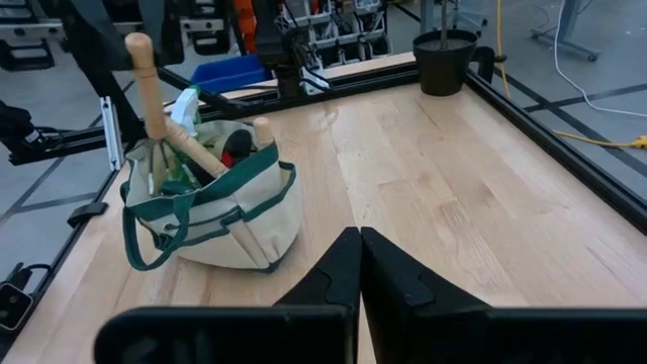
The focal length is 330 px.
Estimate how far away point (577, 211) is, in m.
0.388
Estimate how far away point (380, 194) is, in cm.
46.9
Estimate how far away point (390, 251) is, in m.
0.083
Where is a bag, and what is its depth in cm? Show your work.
Location: (225, 225)
Opposite edges: (124, 206), (300, 206)
Size in the image = 300 - 124 = 176 px
Physical size ≈ 17.7 cm
Depth = focal length · physical size / size in the image = 330 · 17.7 / 176 = 33.2 cm
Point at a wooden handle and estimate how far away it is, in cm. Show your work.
Location: (261, 122)
Opposite edges: (261, 117), (266, 146)
Size in the image = √((266 - 261)² + (146 - 117)²) = 29 px
Physical size ≈ 2.8 cm
Depth = focal length · physical size / size in the image = 330 · 2.8 / 29 = 31.9 cm
